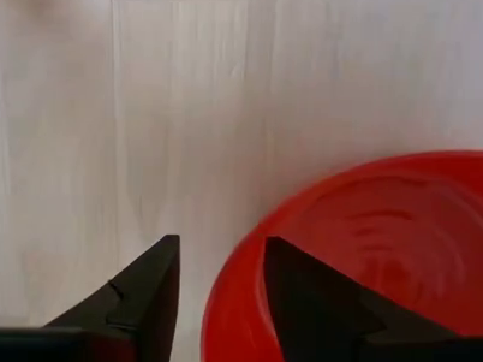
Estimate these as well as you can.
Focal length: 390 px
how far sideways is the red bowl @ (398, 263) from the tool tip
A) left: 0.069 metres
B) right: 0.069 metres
B
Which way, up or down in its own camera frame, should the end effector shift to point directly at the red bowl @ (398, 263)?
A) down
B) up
A
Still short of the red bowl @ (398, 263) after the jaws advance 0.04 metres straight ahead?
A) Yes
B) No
B
